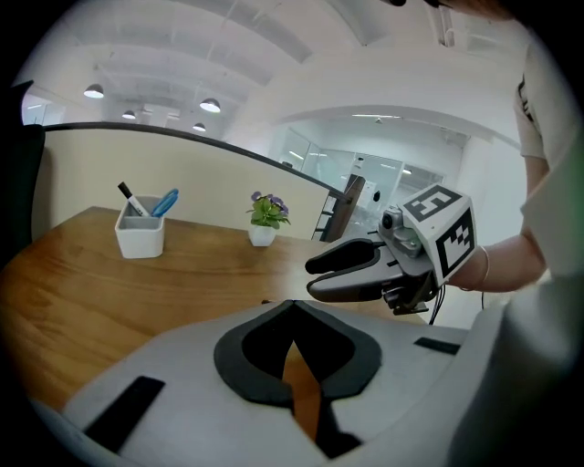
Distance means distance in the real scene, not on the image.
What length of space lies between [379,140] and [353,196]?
2445mm

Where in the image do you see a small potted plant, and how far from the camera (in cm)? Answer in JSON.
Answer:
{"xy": [265, 219], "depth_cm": 33.6}

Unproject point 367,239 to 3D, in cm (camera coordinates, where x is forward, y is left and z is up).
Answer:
(16.8, -9.8, -0.9)

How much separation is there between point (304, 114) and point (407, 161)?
7.604 ft

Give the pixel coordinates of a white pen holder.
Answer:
[139,238]

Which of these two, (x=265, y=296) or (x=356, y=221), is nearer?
(x=265, y=296)

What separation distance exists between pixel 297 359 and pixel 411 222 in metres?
0.208

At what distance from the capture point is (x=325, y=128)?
10.832ft

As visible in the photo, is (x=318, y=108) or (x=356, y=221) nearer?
(x=318, y=108)

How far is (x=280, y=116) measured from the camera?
2.236 metres

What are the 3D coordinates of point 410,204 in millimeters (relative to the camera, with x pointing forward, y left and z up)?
(129, -135, 32)

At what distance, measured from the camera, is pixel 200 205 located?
474 millimetres

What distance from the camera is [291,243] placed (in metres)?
0.475

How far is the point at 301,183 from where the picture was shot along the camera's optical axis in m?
0.786

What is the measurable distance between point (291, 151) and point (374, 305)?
3.812m

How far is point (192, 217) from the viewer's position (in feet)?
1.539

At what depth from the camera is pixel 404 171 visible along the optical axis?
8.540ft

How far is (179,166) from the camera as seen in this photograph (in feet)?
1.210

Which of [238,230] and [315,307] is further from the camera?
[238,230]
